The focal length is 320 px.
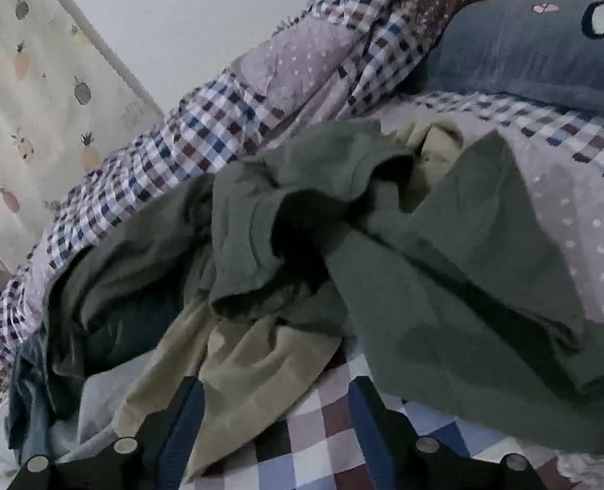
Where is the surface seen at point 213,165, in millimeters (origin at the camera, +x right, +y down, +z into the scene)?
(-178, -169, 630)

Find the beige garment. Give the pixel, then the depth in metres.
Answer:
(242, 356), 0.204 metres

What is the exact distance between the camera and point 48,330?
8.40 inches

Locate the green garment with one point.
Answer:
[465,277]

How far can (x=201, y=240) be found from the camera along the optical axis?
0.30 metres

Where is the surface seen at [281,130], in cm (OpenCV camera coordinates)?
(-3.7, -23.7, 62.7)

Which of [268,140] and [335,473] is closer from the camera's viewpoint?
[335,473]

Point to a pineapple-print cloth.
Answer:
(13, 95)

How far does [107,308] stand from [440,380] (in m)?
0.26

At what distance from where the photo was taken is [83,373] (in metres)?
0.23

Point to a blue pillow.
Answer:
(569, 54)

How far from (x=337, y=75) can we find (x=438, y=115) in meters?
0.22

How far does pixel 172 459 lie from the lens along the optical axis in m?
0.07

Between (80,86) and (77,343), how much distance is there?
1.14 meters

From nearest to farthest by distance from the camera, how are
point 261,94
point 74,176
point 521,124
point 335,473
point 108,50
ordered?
point 335,473, point 521,124, point 261,94, point 108,50, point 74,176

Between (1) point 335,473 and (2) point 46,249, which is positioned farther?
(2) point 46,249

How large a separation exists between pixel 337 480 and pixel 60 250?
801mm

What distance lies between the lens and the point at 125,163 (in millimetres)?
724

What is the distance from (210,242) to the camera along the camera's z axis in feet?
0.99

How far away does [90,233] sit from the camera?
0.64 meters

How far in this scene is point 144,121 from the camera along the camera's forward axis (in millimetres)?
994
